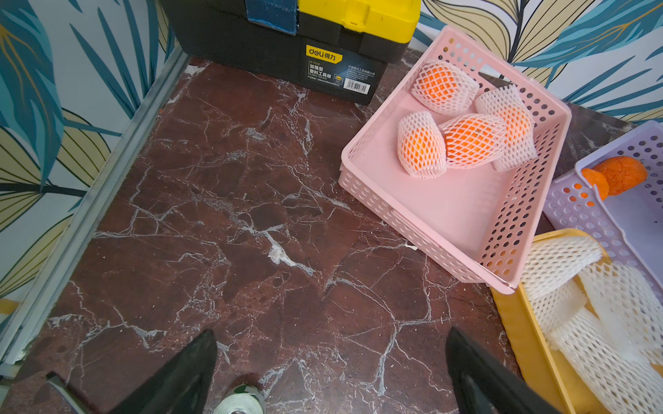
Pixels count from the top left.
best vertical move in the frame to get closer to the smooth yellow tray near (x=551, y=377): down
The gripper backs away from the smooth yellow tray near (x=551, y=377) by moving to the left.
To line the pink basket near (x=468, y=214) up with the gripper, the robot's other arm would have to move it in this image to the left.
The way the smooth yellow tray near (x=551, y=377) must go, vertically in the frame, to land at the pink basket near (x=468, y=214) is up.
